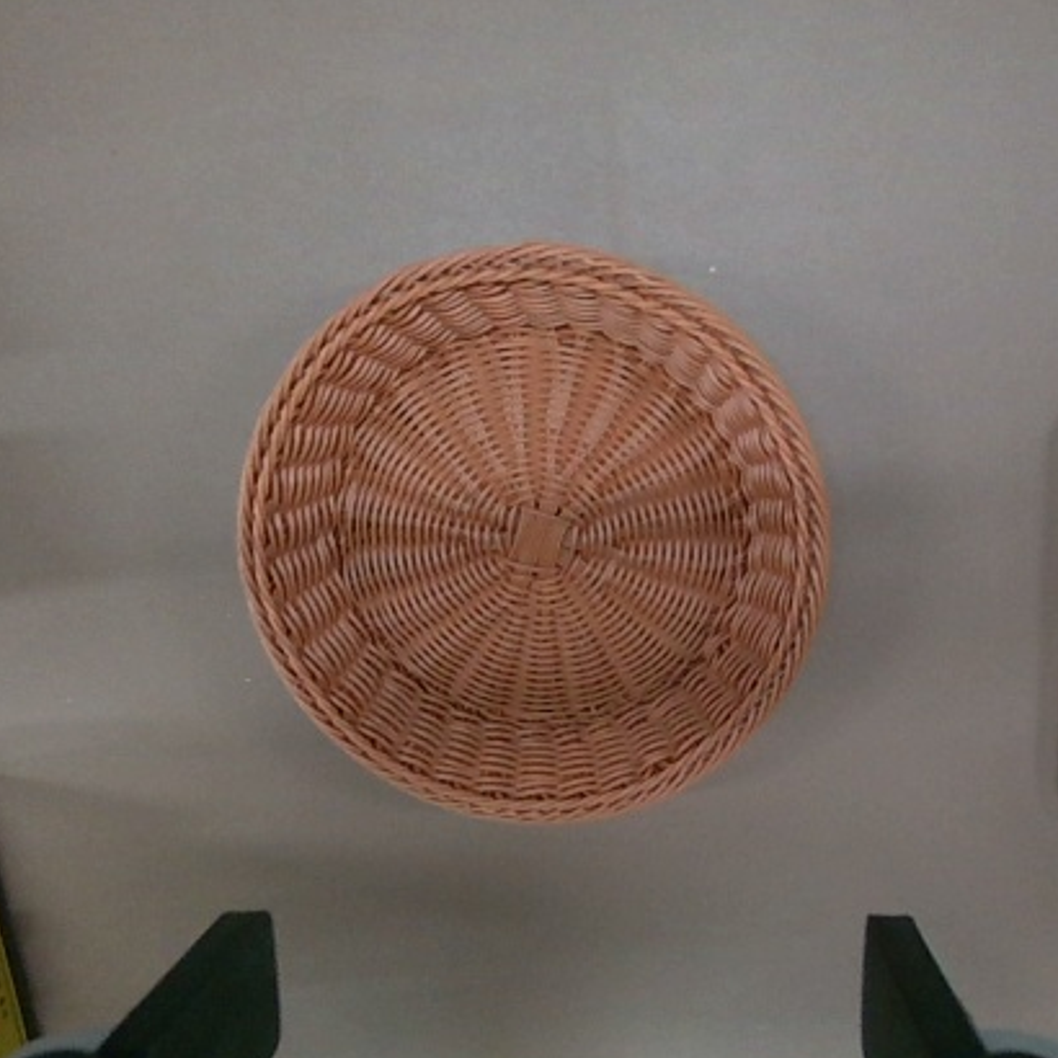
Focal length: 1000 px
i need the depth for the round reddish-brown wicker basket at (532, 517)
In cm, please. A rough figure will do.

about 53 centimeters

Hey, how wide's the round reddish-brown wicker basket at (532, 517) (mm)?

about 287 millimeters

